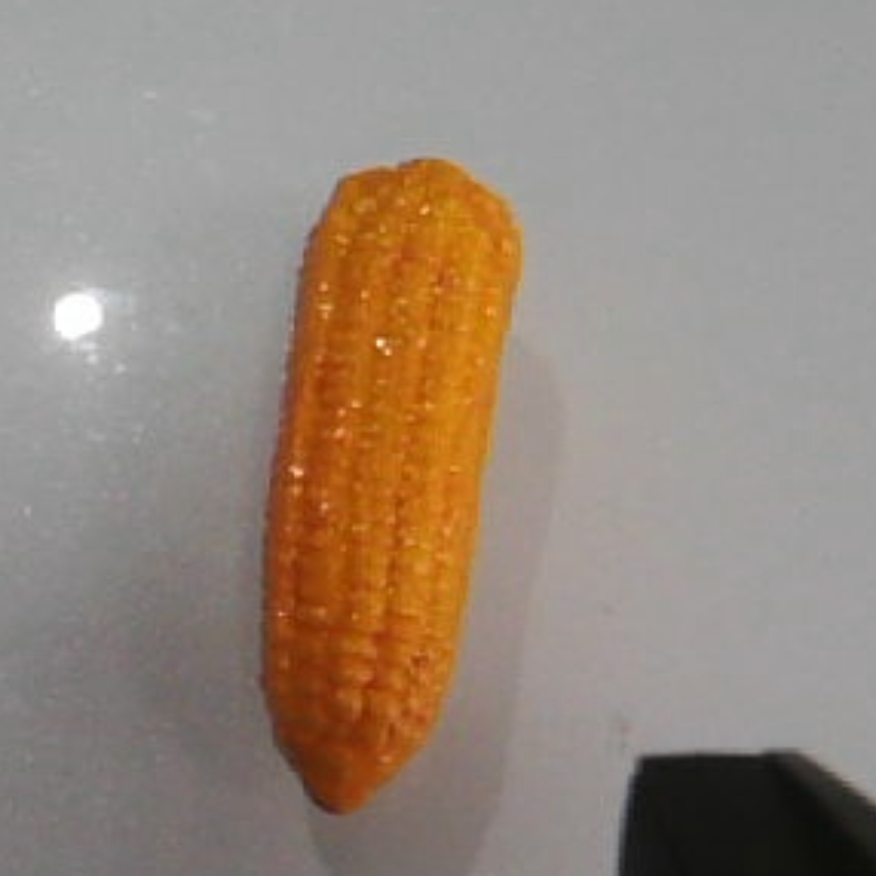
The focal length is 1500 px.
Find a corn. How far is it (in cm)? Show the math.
Location: (390, 479)
Edges: (325, 809), (429, 161)
Size in the image = √((429 - 325)² + (809 - 161)²) = 656 px
True size ≈ 13.5 cm
Depth = focal length × true size / size in the image = 1500 × 13.5 / 656 = 30.9 cm
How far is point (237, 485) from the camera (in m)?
0.337
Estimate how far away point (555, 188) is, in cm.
36.1
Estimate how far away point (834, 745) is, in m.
0.300
